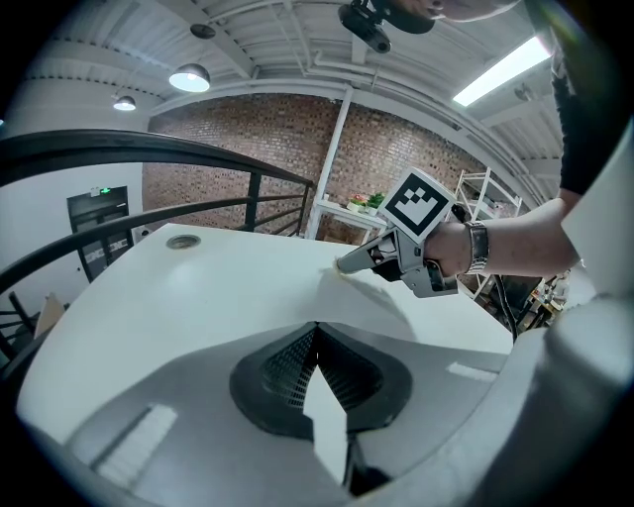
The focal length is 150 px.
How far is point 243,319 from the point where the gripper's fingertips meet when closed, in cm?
9.9

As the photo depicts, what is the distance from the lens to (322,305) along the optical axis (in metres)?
0.202

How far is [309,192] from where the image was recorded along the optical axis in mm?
2364

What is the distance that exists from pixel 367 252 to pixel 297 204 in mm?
2451

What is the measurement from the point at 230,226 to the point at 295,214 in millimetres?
1466

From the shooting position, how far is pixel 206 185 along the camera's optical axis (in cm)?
258.6

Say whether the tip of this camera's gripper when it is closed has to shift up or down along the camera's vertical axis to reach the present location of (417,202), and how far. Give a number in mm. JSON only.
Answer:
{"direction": "up", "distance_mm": 107}

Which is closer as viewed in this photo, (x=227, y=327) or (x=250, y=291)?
(x=227, y=327)

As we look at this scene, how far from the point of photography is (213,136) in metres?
2.181

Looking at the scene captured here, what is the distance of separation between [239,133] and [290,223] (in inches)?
83.88

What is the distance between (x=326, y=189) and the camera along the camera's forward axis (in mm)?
2310

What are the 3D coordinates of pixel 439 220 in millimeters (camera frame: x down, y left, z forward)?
(-33, -121, 126)

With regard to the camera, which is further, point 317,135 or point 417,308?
point 317,135

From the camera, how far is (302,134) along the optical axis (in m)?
2.038

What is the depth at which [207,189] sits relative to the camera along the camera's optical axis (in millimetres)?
2616

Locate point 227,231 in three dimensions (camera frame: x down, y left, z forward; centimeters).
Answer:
(-5.2, 22.0, 32.6)

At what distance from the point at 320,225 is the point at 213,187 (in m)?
2.365

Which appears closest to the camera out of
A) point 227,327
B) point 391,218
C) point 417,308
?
point 227,327

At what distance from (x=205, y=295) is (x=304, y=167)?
8.300 feet

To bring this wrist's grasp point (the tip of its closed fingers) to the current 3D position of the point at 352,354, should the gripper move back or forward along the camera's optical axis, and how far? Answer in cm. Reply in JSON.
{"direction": "back", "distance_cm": 4.1}

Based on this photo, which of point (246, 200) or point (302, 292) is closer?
point (302, 292)

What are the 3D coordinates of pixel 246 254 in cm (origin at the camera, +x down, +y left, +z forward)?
(0.4, 13.5, 26.2)

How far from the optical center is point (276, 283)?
0.714 feet

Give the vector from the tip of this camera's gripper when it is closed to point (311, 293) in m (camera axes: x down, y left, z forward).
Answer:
(0.007, 0.019, 0.109)

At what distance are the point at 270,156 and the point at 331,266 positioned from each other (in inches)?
105.61

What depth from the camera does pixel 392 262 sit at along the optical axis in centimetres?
22.0

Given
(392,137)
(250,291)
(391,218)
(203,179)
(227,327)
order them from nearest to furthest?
1. (227,327)
2. (391,218)
3. (250,291)
4. (392,137)
5. (203,179)
